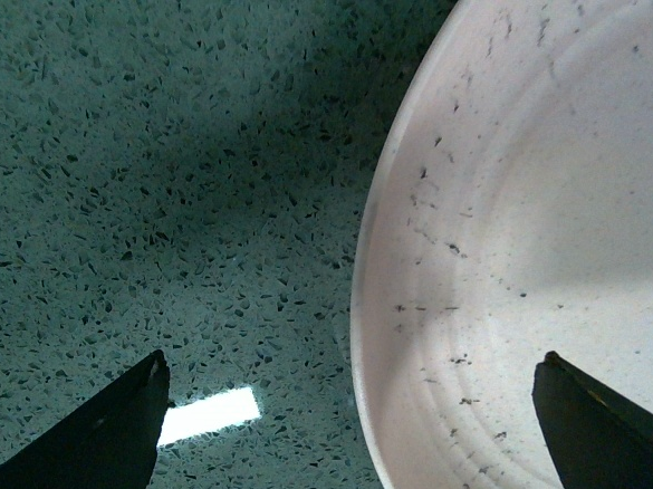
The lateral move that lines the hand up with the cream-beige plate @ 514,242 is five centimetres to the right.
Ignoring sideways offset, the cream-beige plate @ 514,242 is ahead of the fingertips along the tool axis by three centimetres.
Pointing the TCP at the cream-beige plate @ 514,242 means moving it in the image up.
